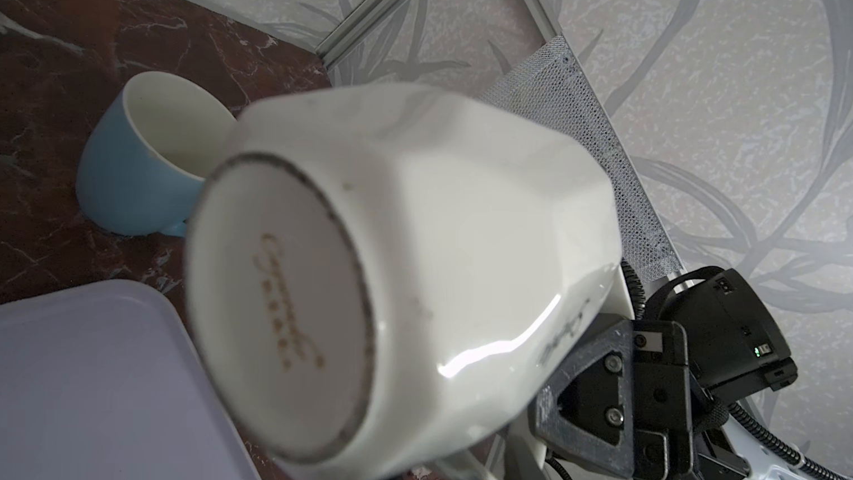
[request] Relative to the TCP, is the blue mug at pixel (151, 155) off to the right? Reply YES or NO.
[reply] NO
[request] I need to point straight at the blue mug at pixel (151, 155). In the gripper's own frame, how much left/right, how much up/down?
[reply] Left by 188 millimeters and up by 27 millimeters
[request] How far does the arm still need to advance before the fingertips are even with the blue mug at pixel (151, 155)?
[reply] About 170 millimeters
